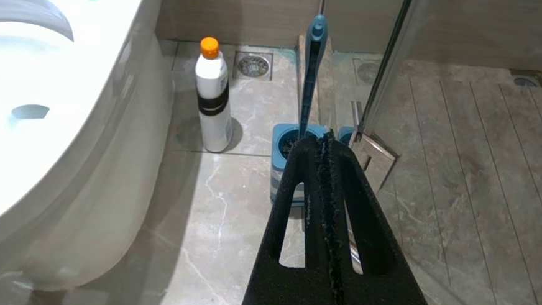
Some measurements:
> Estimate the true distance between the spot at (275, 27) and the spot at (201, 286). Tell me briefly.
As the crow flies, the spot at (275, 27) to the spot at (201, 286) is 609 millimetres.
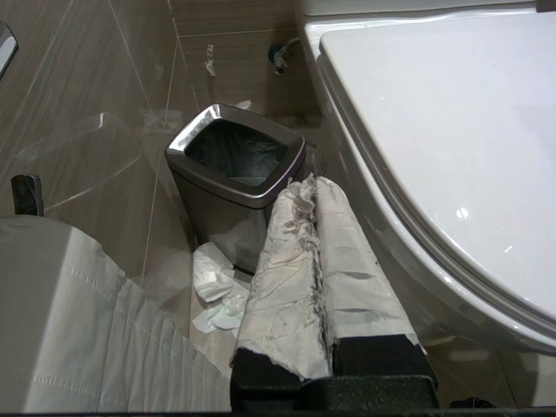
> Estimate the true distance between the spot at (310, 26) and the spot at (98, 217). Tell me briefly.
As the crow flies, the spot at (310, 26) to the spot at (98, 217) is 478 millimetres.
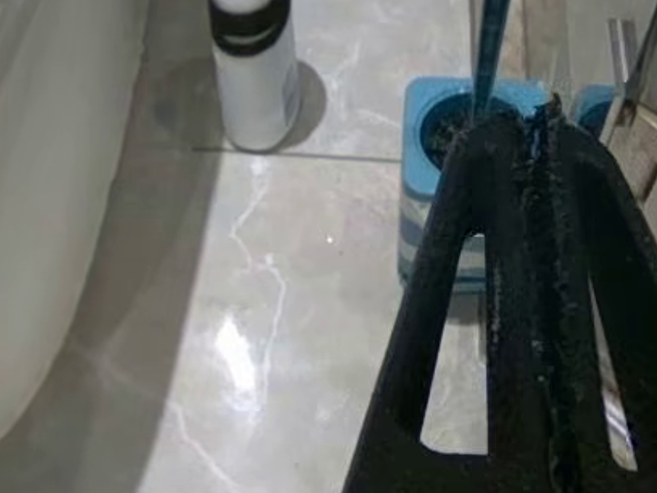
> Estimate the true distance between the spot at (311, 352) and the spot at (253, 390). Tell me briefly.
As the crow flies, the spot at (311, 352) to the spot at (253, 390) is 49 millimetres.
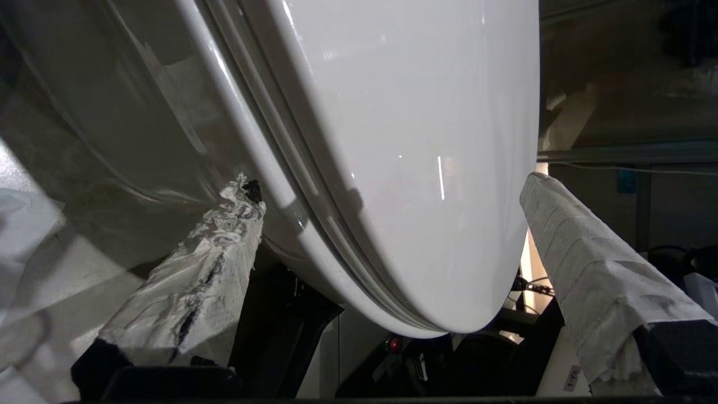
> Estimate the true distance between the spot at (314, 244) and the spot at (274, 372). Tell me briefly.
As the crow flies, the spot at (314, 244) to the spot at (274, 372) is 290 millimetres.
